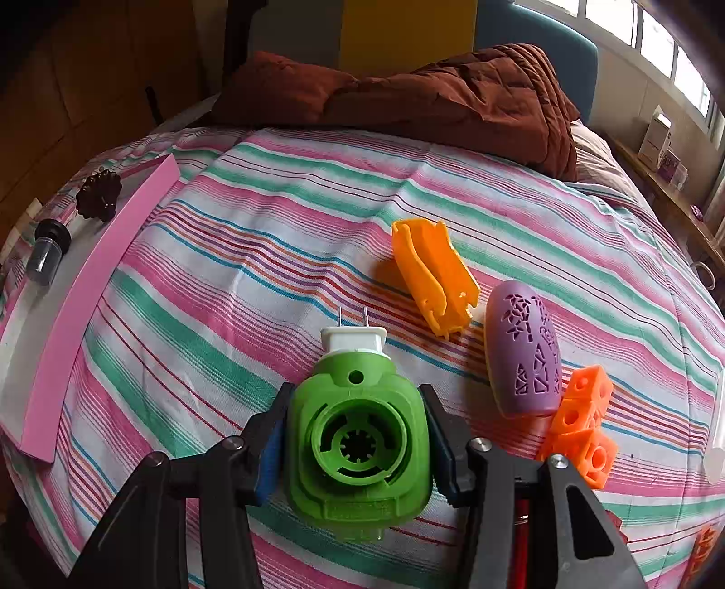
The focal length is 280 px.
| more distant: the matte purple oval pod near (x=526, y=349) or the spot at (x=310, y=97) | spot at (x=310, y=97) |
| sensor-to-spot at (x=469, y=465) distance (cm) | 7.2 |
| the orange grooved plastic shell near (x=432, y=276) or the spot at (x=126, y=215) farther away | spot at (x=126, y=215) |
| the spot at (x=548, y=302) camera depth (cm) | 15.0 |
